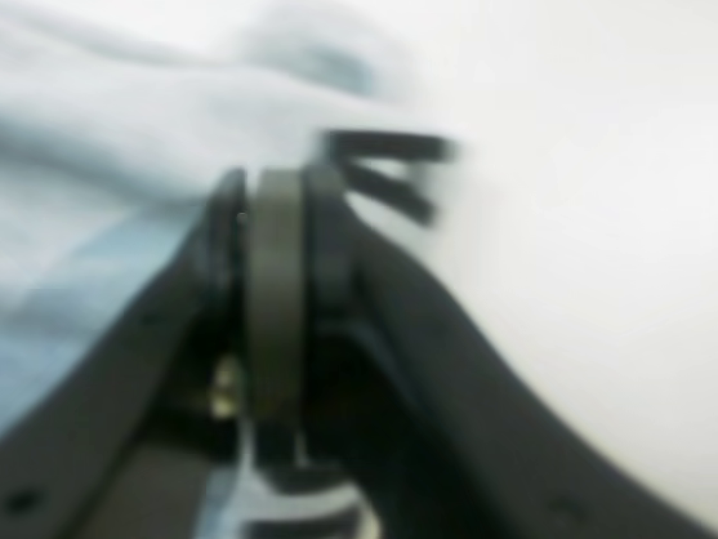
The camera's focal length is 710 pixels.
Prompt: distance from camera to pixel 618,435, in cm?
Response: Looks like 19.5 cm.

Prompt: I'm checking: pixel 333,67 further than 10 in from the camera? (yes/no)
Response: No

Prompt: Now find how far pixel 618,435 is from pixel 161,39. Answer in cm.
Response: Close to 16.2 cm.

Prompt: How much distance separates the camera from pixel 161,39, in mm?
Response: Pixel 161,39 sits about 188 mm away.

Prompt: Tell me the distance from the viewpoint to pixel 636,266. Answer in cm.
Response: It's 19.6 cm away.

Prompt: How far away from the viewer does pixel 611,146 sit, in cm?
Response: Looks like 19.7 cm.

